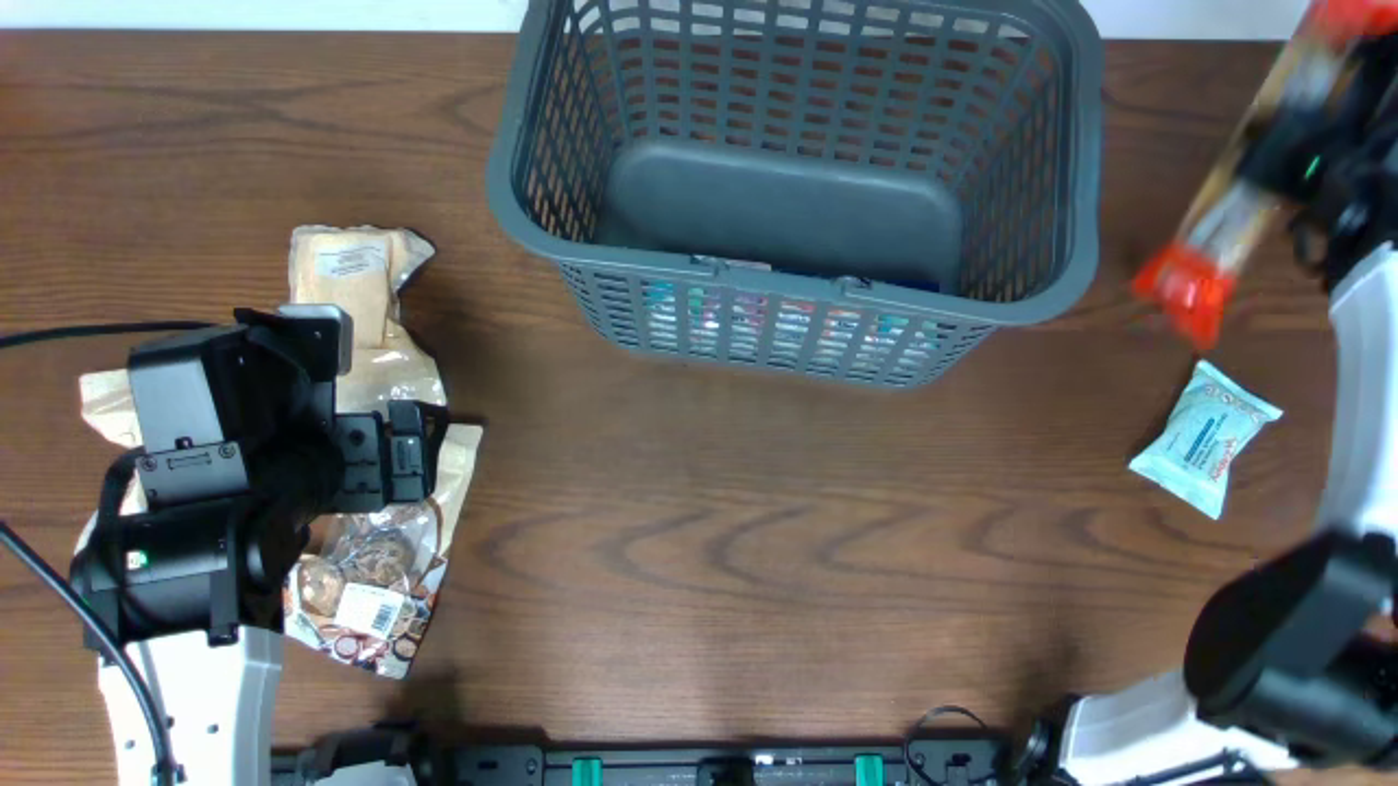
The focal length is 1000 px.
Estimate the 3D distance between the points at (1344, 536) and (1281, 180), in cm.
36.1
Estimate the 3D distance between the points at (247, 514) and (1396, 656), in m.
0.542
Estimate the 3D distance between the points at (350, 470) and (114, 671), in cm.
20.8
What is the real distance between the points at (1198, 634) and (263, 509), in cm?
47.6
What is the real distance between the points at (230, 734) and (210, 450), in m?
0.139
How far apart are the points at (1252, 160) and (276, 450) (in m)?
0.663
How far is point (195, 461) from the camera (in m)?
0.488
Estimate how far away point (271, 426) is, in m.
0.527
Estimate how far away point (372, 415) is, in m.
0.609
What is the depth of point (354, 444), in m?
0.614
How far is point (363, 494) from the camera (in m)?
0.623
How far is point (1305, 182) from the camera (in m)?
0.652
